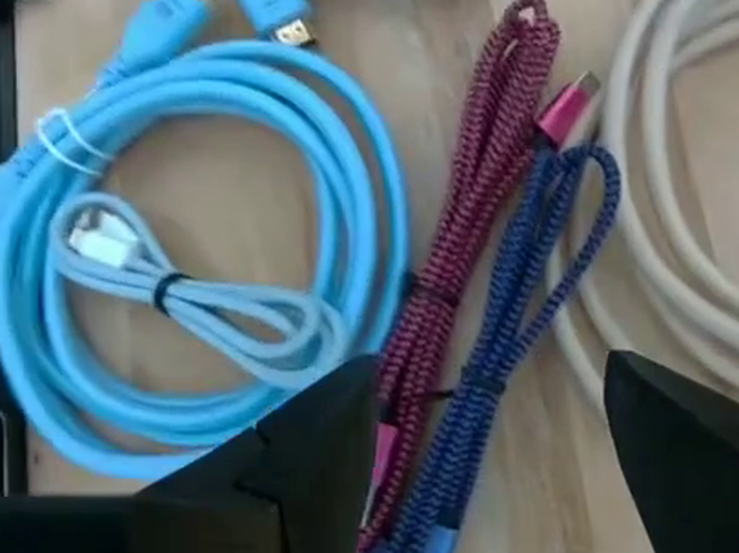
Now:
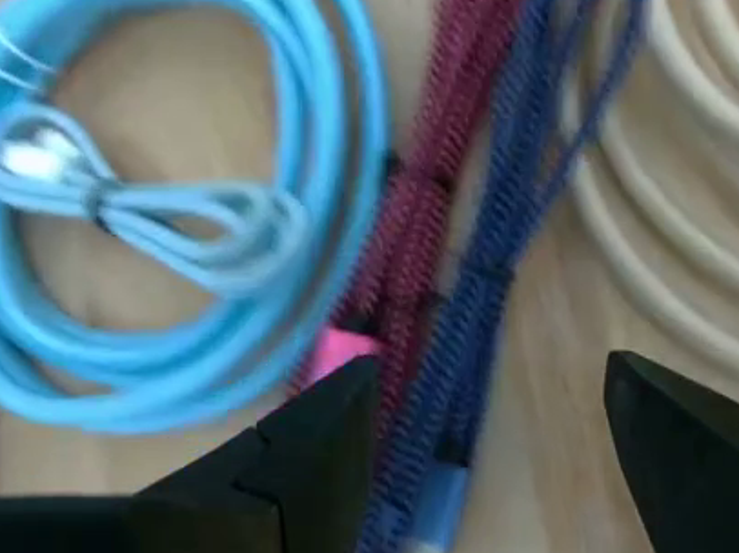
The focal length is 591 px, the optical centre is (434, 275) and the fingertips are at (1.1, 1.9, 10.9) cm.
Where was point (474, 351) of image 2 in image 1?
[469, 442]
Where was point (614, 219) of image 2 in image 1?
[585, 351]
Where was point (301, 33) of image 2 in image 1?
[342, 166]
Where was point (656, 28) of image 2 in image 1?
[624, 214]
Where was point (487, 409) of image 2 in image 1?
[476, 485]
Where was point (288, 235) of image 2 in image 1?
[331, 343]
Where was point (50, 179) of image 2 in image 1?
[115, 264]
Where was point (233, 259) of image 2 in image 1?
[285, 358]
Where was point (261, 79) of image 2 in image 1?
[298, 192]
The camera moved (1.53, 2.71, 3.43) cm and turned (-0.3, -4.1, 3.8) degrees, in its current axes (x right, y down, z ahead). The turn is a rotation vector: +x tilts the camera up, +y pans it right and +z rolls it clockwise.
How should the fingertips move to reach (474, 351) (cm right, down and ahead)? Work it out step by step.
In image 1: (469, 442)
Lens distortion: small
Without the rotation = (469, 442) rotated by (0.3, 4.1, -3.8) degrees = (523, 436)
Parallax in y = 436 - 351 = 85 px
Pixels from centre = 436 - 275 = 161 px
Depth = (focal length * move down - pixels from centre * move ahead) / parallax = (591 * 2.71 - 161 * 3.43) / 85 = (1601.61 - 552.23) / 85 = 1049.38 / 85 = 12.3 cm
Right of the camera = (x - centre x) * depth / focal length = (474 - 434) * 12.3 / 591 = 0.8 cm
Down from the camera = (y - centre y) * depth / focal length = (351 - 275) * 12.3 / 591 = 1.6 cm
From the fingertips = (right, down, depth) - fingertips = (0.8, 1.6, 12.3) - (1.1, 1.9, 10.9) = (-0.3, -0.3, 1.4) cm
Between the fingers? maybe
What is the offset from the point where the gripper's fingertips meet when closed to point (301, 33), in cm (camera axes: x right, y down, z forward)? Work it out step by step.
In image 1: (342, 166)
Lens distortion: small
Without the rotation = (342, 166) rotated by (0.3, 4.1, -3.8) degrees = (378, 169)
Parallax in y = 169 - 33 = 136 px
Pixels from centre = 169 - 275 = -106 px
Depth = (focal length * move down - pixels from centre * move ahead) / parallax = (591 * 2.71 - (-106) * 3.43) / 136 = (1601.61 - (-363.58)) / 136 = 1965.19 / 136 = 14.4 cm
Right of the camera = (x - centre x) * depth / focal length = (301 - 434) * 14.4 / 591 = -3.2 cm
Down from the camera = (y - centre y) * depth / focal length = (33 - 275) * 14.4 / 591 = -5.9 cm
From the fingertips = (right, down, depth) - fingertips = (-3.2, -5.9, 14.4) - (1.1, 1.9, 10.9) = (-4.3, -7.8, 3.5) cm
Between the fingers? no
